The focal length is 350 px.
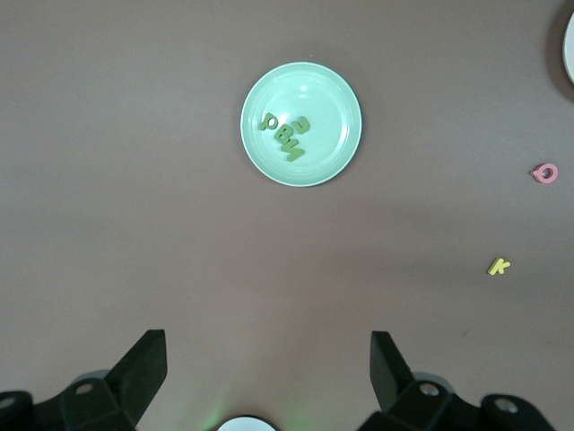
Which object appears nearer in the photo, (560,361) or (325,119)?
(325,119)

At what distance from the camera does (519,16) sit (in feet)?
1.787

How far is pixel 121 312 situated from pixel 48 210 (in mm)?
237

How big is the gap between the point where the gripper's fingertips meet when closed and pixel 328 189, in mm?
472

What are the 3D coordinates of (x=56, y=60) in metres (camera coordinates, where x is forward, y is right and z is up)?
(0.599, -0.405, 0.276)

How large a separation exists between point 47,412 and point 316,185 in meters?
0.539

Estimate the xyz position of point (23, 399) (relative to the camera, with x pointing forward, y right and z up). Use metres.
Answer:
(0.099, -0.076, -0.051)

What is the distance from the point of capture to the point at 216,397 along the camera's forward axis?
70.8 centimetres

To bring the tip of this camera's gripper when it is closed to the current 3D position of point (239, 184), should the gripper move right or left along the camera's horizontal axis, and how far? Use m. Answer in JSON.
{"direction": "left", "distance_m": 0.081}

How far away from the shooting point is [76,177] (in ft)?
2.090

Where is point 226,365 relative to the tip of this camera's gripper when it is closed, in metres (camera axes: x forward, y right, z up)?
(0.529, -0.117, -0.229)

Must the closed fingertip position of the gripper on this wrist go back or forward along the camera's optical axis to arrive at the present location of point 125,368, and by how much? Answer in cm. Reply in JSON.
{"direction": "back", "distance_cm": 4.7}

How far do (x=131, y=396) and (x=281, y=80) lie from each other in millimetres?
538

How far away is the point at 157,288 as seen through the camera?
67.0 centimetres

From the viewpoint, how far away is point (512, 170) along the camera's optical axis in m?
0.590

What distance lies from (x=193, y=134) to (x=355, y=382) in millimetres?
562

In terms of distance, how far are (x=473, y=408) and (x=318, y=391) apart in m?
0.653

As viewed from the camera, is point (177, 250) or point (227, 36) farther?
point (177, 250)

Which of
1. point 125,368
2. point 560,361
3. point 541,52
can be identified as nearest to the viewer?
point 125,368

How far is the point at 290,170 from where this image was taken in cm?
60.2

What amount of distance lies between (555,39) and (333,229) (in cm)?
46.5

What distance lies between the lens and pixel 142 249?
0.657 m

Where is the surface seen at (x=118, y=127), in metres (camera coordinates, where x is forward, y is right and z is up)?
(0.615, -0.305, 0.163)

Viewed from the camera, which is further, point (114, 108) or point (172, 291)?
point (172, 291)

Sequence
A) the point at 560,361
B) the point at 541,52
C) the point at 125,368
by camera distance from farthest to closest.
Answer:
1. the point at 560,361
2. the point at 541,52
3. the point at 125,368

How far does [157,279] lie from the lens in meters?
0.667

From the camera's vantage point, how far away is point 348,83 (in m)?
0.579
